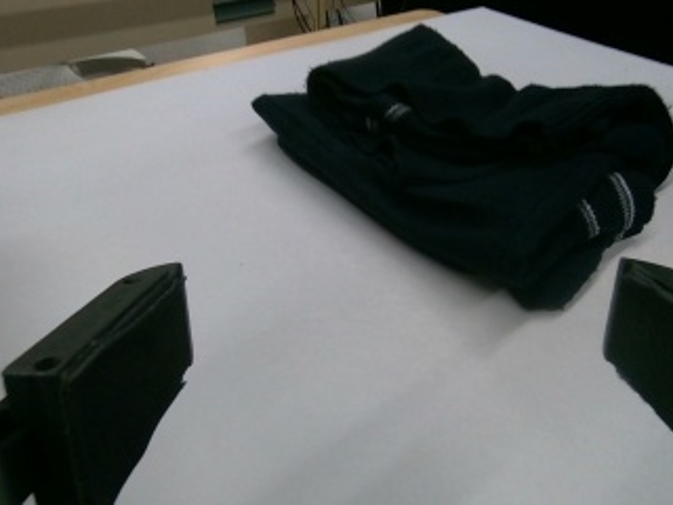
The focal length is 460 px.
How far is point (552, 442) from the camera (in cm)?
17.4
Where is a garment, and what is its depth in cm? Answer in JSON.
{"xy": [493, 179], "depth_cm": 23.7}
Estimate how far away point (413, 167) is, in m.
0.250
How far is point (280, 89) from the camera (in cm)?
41.2
